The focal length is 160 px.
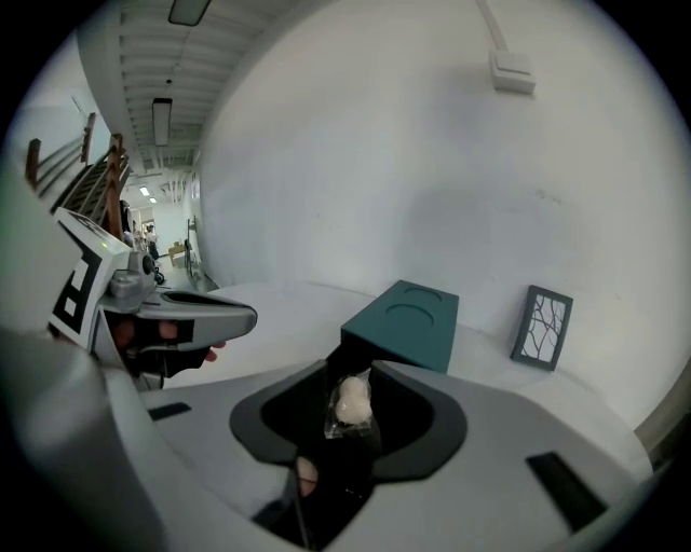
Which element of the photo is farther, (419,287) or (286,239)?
(286,239)

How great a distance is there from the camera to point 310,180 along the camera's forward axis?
0.482 m

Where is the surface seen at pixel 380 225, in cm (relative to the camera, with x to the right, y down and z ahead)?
(8.4, -13.6, 39.4)

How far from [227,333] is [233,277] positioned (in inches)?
56.79

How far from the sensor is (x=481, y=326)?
308 millimetres

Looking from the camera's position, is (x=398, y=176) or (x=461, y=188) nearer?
(x=461, y=188)

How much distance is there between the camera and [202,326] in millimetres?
100

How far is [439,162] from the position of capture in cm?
27.0

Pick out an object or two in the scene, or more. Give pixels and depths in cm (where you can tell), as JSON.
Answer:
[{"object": "pale makeup sponge", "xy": [351, 402]}, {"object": "dark teal rectangular box", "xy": [405, 321], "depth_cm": 24.5}]

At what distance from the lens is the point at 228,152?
835 millimetres

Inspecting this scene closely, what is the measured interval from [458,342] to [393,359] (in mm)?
205

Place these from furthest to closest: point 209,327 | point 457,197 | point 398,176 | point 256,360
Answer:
point 398,176 > point 457,197 > point 256,360 > point 209,327

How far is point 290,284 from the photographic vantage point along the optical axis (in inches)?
20.42

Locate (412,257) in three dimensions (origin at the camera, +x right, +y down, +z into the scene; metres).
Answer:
(0.156, -0.054, 0.369)

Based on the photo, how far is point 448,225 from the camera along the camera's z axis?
11.91 inches

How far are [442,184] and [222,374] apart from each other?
0.540m

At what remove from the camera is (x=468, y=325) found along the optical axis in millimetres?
327

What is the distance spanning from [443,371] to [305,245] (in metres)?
0.550
